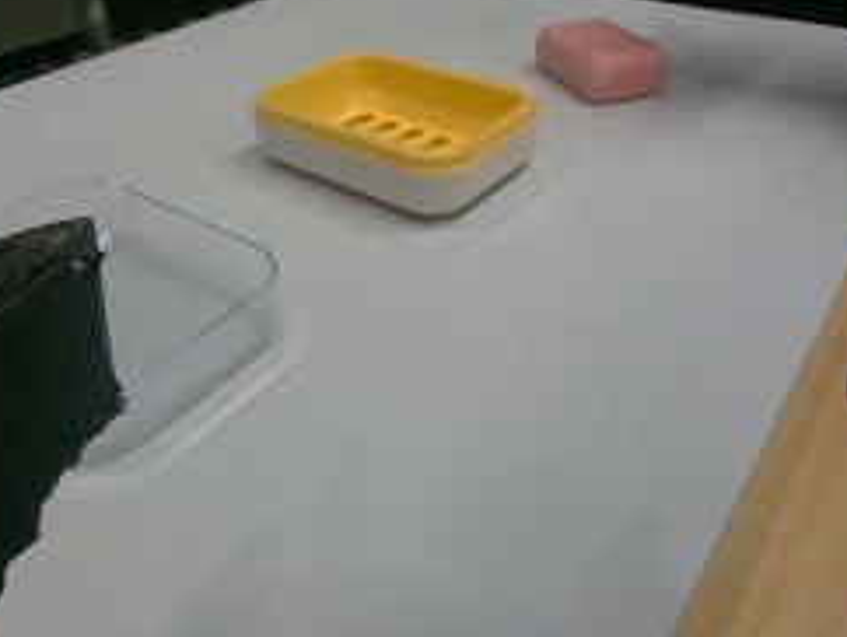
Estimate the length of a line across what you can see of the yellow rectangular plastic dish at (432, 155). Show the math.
Physical span ≈ 13.8 cm
Opposite edges: (261, 97), (519, 163)
Apparent span = sqrt((519 - 261)^2 + (163 - 97)^2) = 266 px
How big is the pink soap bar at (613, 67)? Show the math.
Physical span ≈ 8.5 cm
Opposite edges: (539, 33), (659, 88)
Apparent span = sqrt((659 - 539)^2 + (88 - 33)^2) = 132 px
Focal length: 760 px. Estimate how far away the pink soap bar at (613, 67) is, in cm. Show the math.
Distance from the camera = focal length * physical span / apparent span = 760 * 8.5 / 132 = 48.9 cm
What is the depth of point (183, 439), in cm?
25.0
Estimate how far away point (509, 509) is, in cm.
22.2
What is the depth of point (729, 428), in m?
0.246
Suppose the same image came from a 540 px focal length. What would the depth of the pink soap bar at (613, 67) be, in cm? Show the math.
Distance from the camera = focal length * physical span / apparent span = 540 * 8.5 / 132 = 34.8 cm
